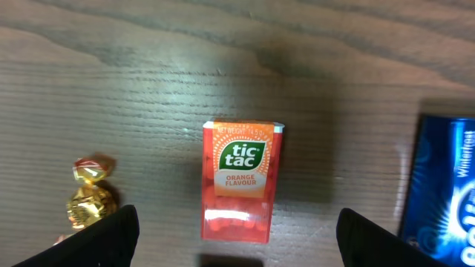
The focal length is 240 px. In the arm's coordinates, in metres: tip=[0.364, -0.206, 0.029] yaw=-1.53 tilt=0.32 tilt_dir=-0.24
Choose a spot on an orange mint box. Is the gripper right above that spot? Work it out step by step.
Orange mint box: pixel (241, 182)
Spot straight below the gripper: (231, 196)
Offset right in the picture ≈ 0.005 m
Offset up in the picture ≈ 0.008 m
Picture right, in the arm's axes = (cos(yaw), sin(yaw)) = (cos(-1.53), sin(-1.53)) = (0.041, -0.999)
Picture up, in the arm's axes = (-sin(yaw), cos(yaw)) = (0.999, 0.041)
Move = offset right × picture right + offset up × picture up = 0.005 × (0.041, -0.999) + 0.008 × (0.999, 0.041) = (0.008, -0.005) m
New position = tip + move = (0.364, -0.206) + (0.008, -0.005) = (0.372, -0.211) m
Length of the move = √(0.008² + (-0.005)²) = 0.009 m
Lined up (within 0.02 m)? 0.009 < 0.02, so yes
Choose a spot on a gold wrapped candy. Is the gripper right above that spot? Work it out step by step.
Gold wrapped candy: pixel (91, 194)
Spot straight below the gripper: (231, 196)
Offset right in the picture ≈ -0.073 m
Offset up in the picture ≈ -0.001 m
Picture right, in the arm's axes = (cos(yaw), sin(yaw)) = (cos(-1.53), sin(-1.53)) = (0.041, -0.999)
Picture up, in the arm's axes = (-sin(yaw), cos(yaw)) = (0.999, 0.041)
Move = offset right × picture right + offset up × picture up = -0.073 × (0.041, -0.999) + (-0.001) × (0.999, 0.041) = (-0.004, 0.073) m
New position = tip + move = (0.364, -0.206) + (-0.004, 0.073) = (0.360, -0.133) m
Length of the move = √((-0.004)² + 0.073²) = 0.073 m
Lined up (within 0.02 m)? 0.073 ≥ 0.02, so no
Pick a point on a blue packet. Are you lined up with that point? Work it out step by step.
Blue packet: pixel (445, 185)
Spot straight below the gripper: (231, 196)
Offset right in the picture ≈ 0.098 m
Offset up in the picture ≈ 0.010 m
Picture right, in the arm's axes = (cos(yaw), sin(yaw)) = (cos(-1.53), sin(-1.53)) = (0.041, -0.999)
Picture up, in the arm's axes = (-sin(yaw), cos(yaw)) = (0.999, 0.041)
Move = offset right × picture right + offset up × picture up = 0.098 × (0.041, -0.999) + 0.010 × (0.999, 0.041) = (0.014, -0.097) m
New position = tip + move = (0.364, -0.206) + (0.014, -0.097) = (0.378, -0.303) m
Length of the move = √(0.014² + (-0.097)²) = 0.098 m
Lined up (within 0.02 m)? 0.098 ≥ 0.02, so no
